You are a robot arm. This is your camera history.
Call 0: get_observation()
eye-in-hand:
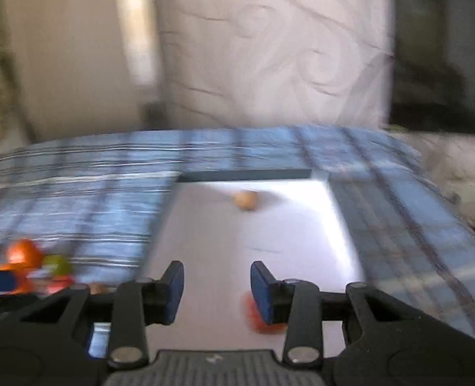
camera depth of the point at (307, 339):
63 millimeters
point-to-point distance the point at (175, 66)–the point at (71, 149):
279 millimeters
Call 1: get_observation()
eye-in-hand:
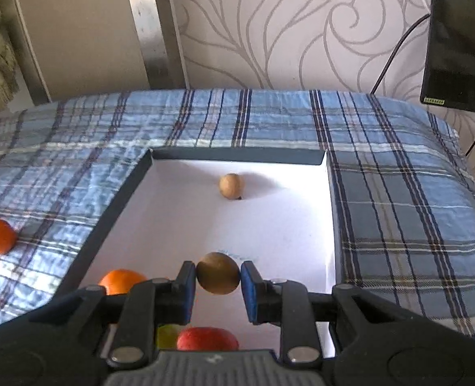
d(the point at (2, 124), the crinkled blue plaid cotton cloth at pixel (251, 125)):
516 millimeters
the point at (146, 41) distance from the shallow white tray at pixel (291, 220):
427 millimeters
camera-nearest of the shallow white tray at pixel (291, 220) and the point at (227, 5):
the shallow white tray at pixel (291, 220)
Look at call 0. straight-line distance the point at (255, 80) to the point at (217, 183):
338 millimeters
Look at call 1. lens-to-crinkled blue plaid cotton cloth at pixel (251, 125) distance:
383 millimeters
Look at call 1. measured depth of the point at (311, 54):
510 millimeters
